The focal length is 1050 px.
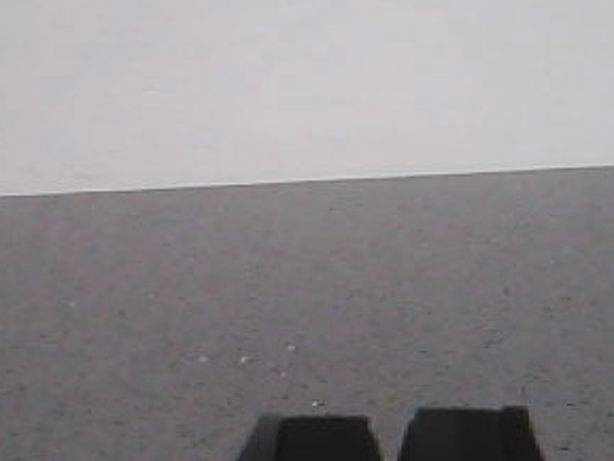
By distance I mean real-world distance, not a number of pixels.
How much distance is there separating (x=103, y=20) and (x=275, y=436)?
594 mm

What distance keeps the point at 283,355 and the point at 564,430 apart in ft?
0.423

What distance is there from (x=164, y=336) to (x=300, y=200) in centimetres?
19.8

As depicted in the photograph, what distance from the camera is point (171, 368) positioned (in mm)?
447

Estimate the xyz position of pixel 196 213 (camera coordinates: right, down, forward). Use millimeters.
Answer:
(-67, -10, 644)

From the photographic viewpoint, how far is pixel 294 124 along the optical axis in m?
0.684

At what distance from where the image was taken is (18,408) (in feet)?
1.390

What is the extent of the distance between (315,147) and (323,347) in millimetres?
257

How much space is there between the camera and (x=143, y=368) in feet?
1.474

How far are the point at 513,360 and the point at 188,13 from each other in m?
0.342

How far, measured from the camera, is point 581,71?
2.178 ft

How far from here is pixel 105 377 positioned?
1.453 feet

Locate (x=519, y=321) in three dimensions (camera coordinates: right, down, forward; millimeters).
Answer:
(95, 41, 464)

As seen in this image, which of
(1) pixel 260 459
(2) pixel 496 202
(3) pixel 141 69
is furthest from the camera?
(3) pixel 141 69

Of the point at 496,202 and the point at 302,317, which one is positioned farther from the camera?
the point at 496,202

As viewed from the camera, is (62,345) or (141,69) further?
(141,69)

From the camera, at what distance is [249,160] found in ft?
2.276

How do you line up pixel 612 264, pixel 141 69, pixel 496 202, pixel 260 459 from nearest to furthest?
pixel 260 459 → pixel 612 264 → pixel 496 202 → pixel 141 69

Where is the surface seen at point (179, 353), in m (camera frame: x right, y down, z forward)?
(-0.055, 0.053, 0.460)

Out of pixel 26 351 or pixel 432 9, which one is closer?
pixel 26 351

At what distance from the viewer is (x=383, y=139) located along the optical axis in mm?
685

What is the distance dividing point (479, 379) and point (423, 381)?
0.022 metres

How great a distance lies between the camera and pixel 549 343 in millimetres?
443
